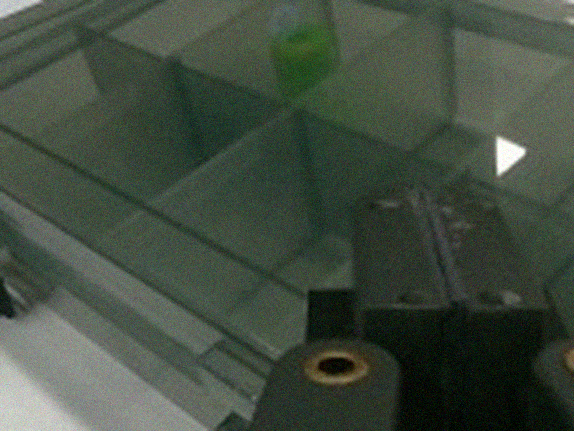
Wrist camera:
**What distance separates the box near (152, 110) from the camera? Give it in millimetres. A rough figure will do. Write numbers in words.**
Two hundred nineteen millimetres

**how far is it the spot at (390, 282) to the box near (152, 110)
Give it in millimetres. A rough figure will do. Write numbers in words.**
One hundred forty-eight millimetres

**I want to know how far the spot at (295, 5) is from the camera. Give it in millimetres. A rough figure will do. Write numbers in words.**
Two hundred forty-one millimetres

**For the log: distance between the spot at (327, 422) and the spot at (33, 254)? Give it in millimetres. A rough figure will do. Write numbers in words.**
One hundred twenty-nine millimetres

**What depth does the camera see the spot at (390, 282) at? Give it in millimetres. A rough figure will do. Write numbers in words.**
Eighty-three millimetres

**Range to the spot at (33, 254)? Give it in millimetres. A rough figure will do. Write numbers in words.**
One hundred seventy-eight millimetres

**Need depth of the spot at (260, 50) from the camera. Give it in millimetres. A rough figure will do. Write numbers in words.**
Two hundred thirty-three millimetres

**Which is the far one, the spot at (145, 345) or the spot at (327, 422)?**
The spot at (145, 345)

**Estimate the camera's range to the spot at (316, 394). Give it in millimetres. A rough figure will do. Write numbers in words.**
Sixty-seven millimetres

